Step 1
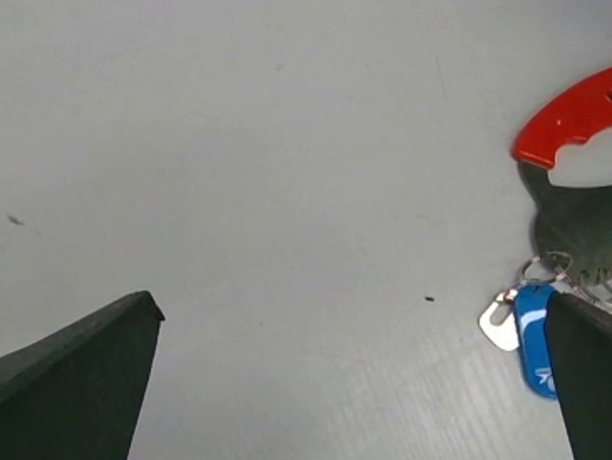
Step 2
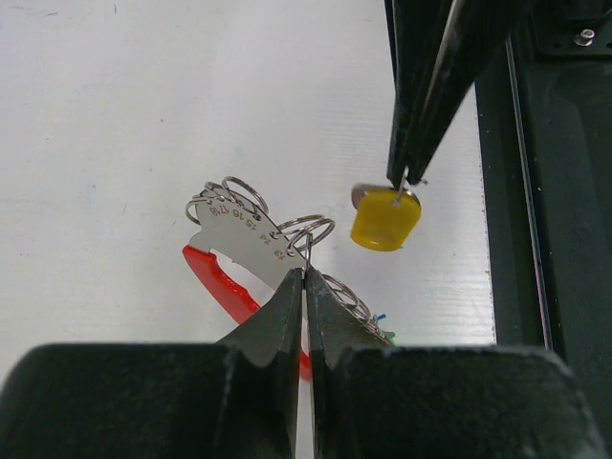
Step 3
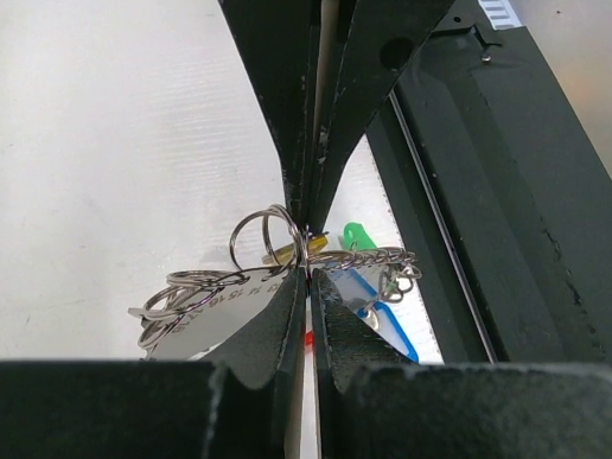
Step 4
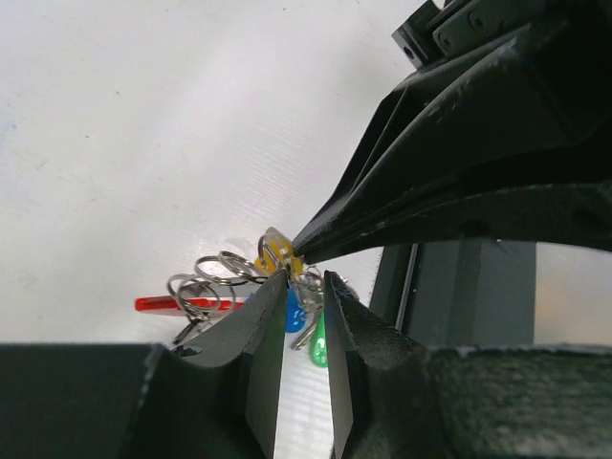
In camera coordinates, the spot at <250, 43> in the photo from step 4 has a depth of 37 cm.
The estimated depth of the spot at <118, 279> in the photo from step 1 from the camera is 28 cm.
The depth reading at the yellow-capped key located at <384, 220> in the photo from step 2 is 14 cm.
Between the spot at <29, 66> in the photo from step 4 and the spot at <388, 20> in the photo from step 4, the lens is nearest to the spot at <29, 66> in the photo from step 4.
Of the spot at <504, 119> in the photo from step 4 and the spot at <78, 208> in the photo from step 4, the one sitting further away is the spot at <78, 208> in the photo from step 4.
